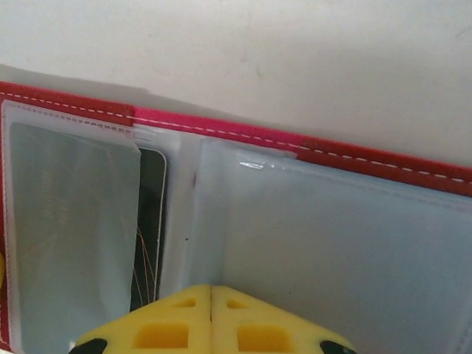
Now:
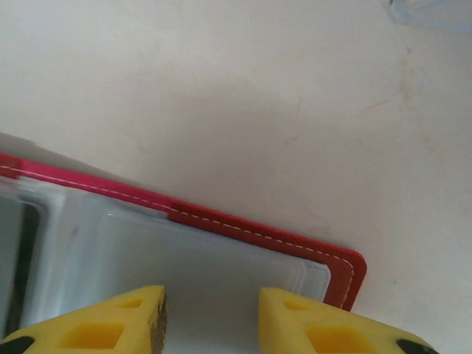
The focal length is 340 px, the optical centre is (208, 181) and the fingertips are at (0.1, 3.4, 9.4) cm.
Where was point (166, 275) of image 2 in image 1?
[304, 229]
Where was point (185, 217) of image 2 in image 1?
[320, 155]
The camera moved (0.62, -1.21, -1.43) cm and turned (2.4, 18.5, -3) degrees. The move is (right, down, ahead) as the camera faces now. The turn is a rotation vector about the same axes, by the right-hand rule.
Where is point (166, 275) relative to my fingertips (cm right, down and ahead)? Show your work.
Same point in image 1: (304, 229)
Lens distortion: small
With the camera's turn undone = (304, 229) rotated by (-2.4, -18.5, 3) degrees = (189, 244)
Disparity in y = 244 - 275 = -31 px
Pixels from centre = 244 - 181 = 63 px
Depth = (focal length * move down - pixels from centre * move ahead) / disparity = (340 * (-1.21) - 63 * (-1.43)) / (-31) = (-411.4 - (-90.09)) / (-31) = -321.31 / (-31) = 10.4 cm
Right of the camera = (x - centre x) * depth / focal length = (166 - 208) * 10.4 / 340 = -1.3 cm
Down from the camera = (y - centre y) * depth / focal length = (275 - 181) * 10.4 / 340 = 2.9 cm
Offset = (right, down, depth) - fingertips = (-1.3, 2.9, 10.4) - (0.1, 3.4, 9.4) = (-1.4, -0.5, 1.0) cm
Between the fingers? maybe
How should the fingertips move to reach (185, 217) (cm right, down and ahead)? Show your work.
Same point in image 1: (320, 155)
Lens distortion: small
With the camera's turn undone = (320, 155) rotated by (-2.4, -18.5, 3) degrees = (207, 173)
Disparity in y = 173 - 217 = -44 px
Pixels from centre = 173 - 181 = -8 px
Depth = (focal length * move down - pixels from centre * move ahead) / disparity = (340 * (-1.21) - (-8) * (-1.43)) / (-44) = (-411.4 - 11.44) / (-44) = -422.84 / (-44) = 9.6 cm
Right of the camera = (x - centre x) * depth / focal length = (185 - 208) * 9.6 / 340 = -0.6 cm
Down from the camera = (y - centre y) * depth / focal length = (217 - 181) * 9.6 / 340 = 1.0 cm
Offset = (right, down, depth) - fingertips = (-0.6, 1.0, 9.6) - (0.1, 3.4, 9.4) = (-0.7, -2.4, 0.2) cm
Between the fingers? no
